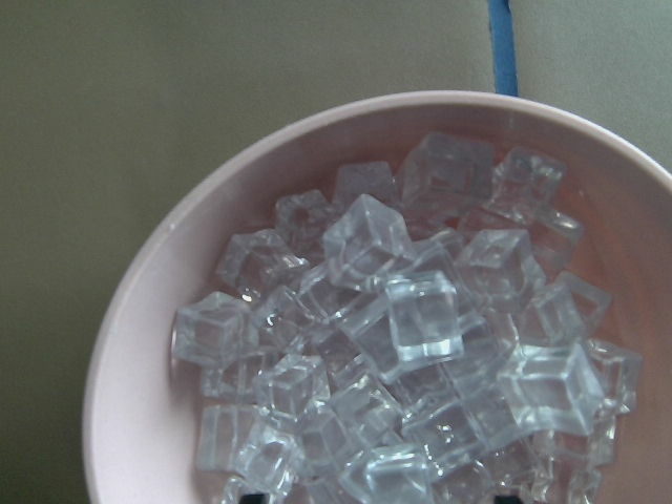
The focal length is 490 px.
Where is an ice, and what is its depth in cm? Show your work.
Position in the image: (257, 261)
Edges: (230, 238), (279, 284)
Size in pixels = √((279 − 230)² + (284 − 238)²) = 67 px
True size ≈ 2.5 cm
Depth = focal length × true size ÷ size in pixels = 490 × 2.5 ÷ 67 = 18.3 cm
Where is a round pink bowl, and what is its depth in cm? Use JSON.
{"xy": [141, 404], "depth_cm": 16.0}
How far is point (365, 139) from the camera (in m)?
0.152
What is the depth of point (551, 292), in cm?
17.5
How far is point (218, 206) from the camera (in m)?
0.142
